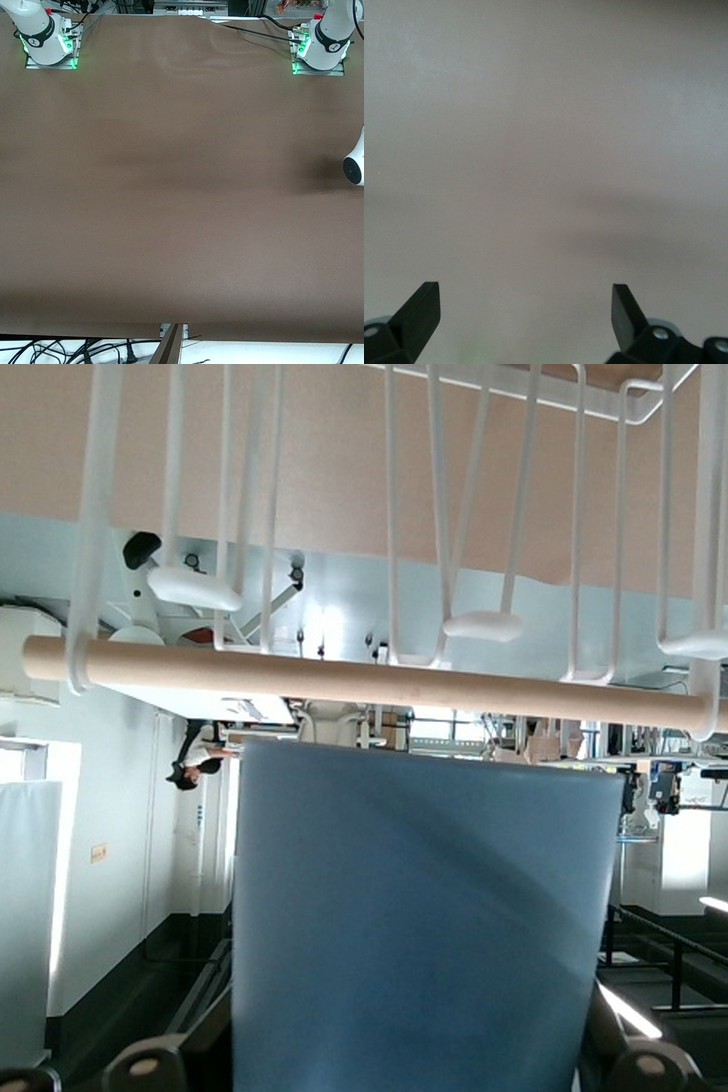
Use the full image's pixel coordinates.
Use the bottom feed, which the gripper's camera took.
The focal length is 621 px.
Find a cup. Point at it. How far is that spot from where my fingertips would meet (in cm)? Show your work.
Where the fingertips would meet: at (419, 988), depth ≈ 16.4 cm
Cup: at (424, 939), depth ≈ 11.4 cm
Ahead = object depth − fingertip depth = 11.4 − 16.4 = -5.0 cm
Right of the fingertips ≈ 0.4 cm
Down from the fingertips ≈ -2.8 cm
Total distance = √(ahead² + right² + down²) = √((-5.0)² + 0.4² + (-2.8)²) = 5.7 cm
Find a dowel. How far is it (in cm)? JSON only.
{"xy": [374, 684], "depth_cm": 21.1}
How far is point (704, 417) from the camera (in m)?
0.234
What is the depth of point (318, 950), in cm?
11.4
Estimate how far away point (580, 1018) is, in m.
0.125
